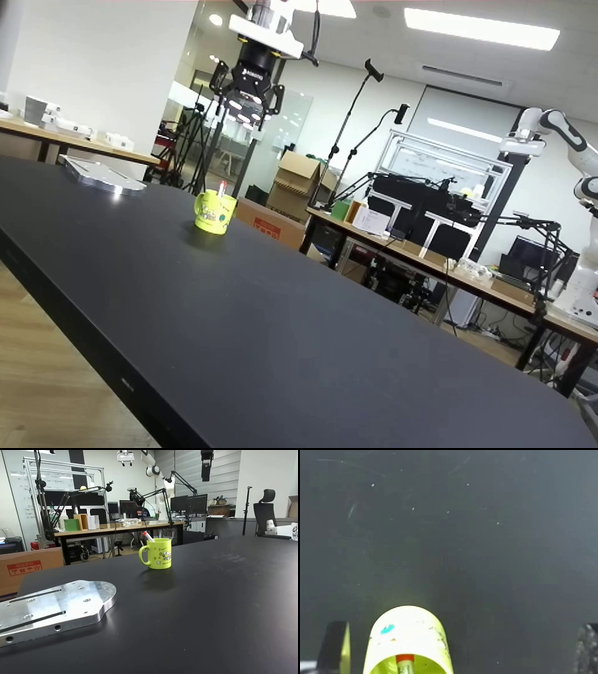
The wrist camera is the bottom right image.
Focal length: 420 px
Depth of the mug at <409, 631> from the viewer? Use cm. 39.2 centimetres
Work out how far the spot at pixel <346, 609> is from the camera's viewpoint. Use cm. 44.4 centimetres
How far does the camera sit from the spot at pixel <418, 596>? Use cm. 44.9 centimetres
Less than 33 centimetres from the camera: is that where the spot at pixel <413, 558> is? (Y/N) N
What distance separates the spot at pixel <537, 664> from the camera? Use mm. 489 millimetres
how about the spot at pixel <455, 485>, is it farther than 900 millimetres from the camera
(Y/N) N
